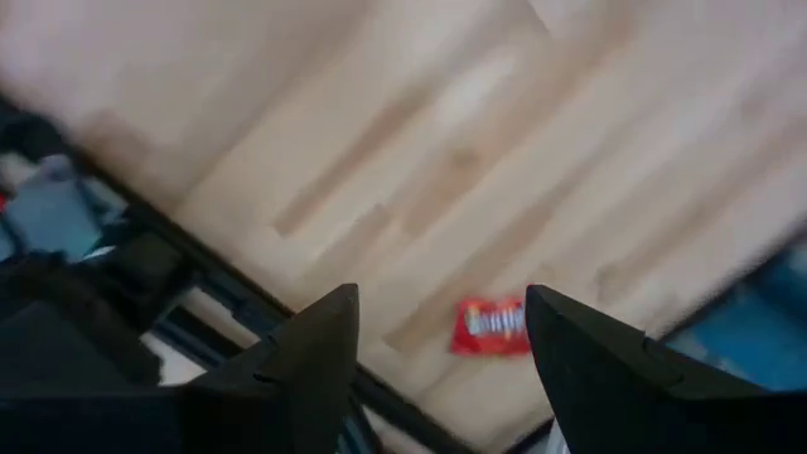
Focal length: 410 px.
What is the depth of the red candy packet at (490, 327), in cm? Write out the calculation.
True size ≈ 4.9 cm
Edges: (490, 300), (490, 355)
Size in pixels = 355 - 300 = 55 px
Depth = focal length · true size / size in pixels = 410 · 4.9 / 55 = 36.5 cm
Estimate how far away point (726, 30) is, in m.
0.290
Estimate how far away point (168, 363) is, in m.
0.320
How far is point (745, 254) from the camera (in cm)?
36.0
